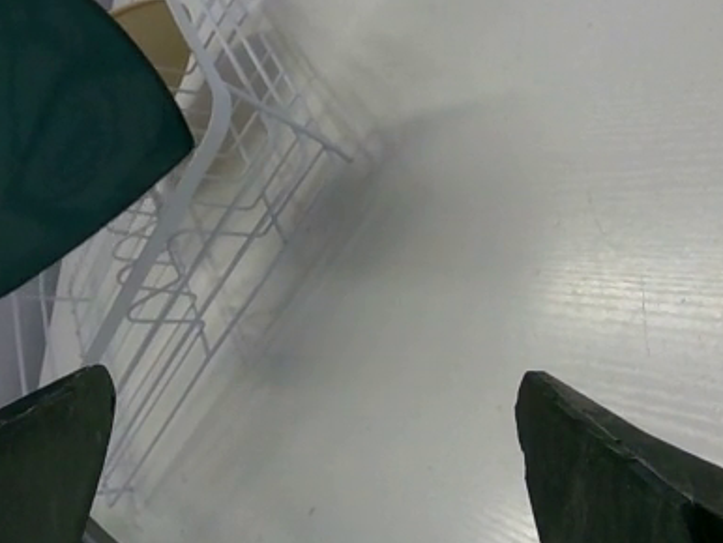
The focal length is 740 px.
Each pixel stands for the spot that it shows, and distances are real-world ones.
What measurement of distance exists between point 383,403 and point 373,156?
149 millimetres

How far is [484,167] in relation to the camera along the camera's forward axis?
1.239 ft

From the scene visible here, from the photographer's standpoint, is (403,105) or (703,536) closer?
(703,536)

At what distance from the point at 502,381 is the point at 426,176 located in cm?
12.5

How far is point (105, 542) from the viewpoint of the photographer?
25.23 inches

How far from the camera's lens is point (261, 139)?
553 mm

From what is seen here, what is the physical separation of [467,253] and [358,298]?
85 mm

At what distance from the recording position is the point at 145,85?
1.374ft

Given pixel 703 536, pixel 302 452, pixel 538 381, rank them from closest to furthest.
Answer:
pixel 703 536 < pixel 538 381 < pixel 302 452

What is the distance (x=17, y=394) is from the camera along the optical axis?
2.952 feet

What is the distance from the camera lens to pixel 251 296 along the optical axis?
526mm

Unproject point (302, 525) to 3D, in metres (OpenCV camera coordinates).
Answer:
(-0.036, 0.153, 0.438)

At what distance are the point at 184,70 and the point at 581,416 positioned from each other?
0.584 m

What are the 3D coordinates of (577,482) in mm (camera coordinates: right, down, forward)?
(32, 31, 109)

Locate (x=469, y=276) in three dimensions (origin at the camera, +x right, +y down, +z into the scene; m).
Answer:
(0.054, 0.003, 0.373)

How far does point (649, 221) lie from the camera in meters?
0.303

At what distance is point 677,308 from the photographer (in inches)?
11.32

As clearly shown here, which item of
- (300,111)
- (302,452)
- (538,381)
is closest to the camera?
(538,381)

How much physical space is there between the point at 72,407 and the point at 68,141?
0.327 metres

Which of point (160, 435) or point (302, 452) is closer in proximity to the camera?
point (302, 452)

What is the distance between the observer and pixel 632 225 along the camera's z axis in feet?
1.014

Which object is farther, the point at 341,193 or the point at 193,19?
the point at 193,19

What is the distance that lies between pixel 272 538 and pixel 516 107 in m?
0.297
